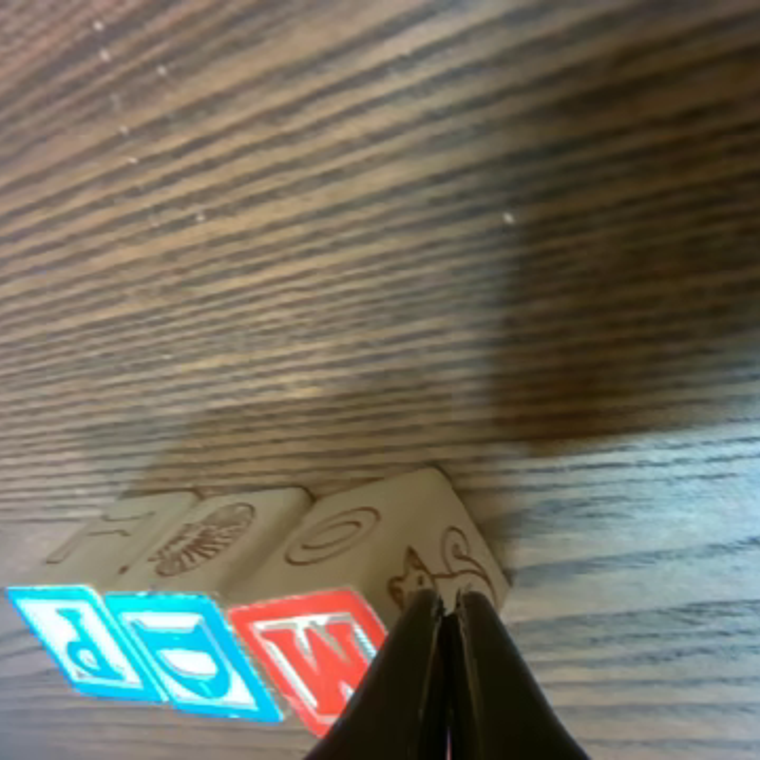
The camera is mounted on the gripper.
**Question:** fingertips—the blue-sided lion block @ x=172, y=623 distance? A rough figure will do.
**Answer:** 2 inches

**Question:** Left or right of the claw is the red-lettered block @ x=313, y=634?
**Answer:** Left

